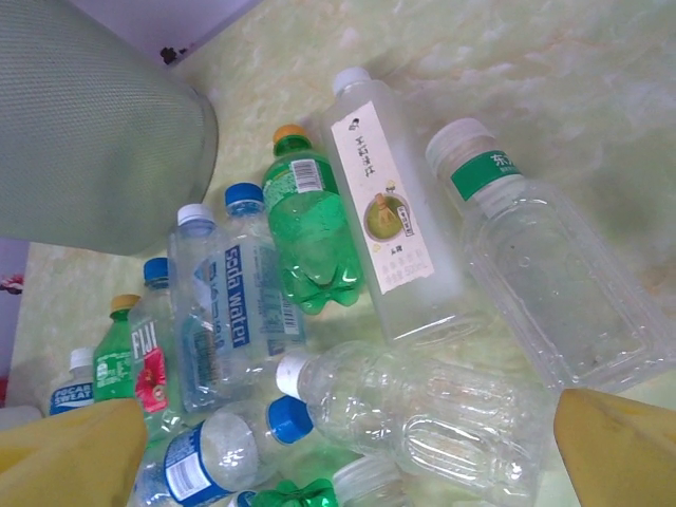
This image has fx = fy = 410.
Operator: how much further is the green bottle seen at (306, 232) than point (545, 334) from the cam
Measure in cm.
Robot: 8.7cm
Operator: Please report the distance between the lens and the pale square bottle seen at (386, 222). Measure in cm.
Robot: 23.8cm
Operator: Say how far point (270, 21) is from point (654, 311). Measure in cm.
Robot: 43.6cm
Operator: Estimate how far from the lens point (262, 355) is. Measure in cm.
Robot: 27.8cm
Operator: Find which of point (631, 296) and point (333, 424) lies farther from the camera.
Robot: point (333, 424)
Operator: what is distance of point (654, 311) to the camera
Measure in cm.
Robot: 16.8cm
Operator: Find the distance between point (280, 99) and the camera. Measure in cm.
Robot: 40.2cm
